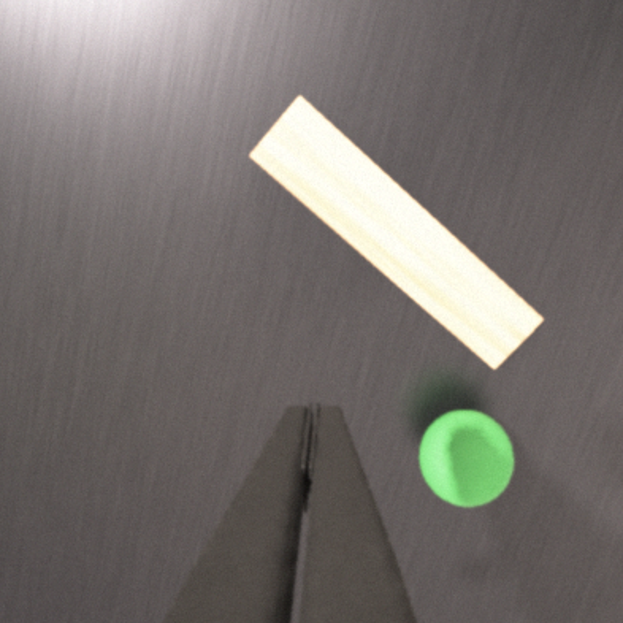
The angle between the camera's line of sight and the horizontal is 73°.
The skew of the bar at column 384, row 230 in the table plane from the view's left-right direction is 41°.
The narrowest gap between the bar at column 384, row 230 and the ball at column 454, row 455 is 2.2 cm.
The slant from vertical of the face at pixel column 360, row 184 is 90°.
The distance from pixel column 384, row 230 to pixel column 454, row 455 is 10.3 cm.
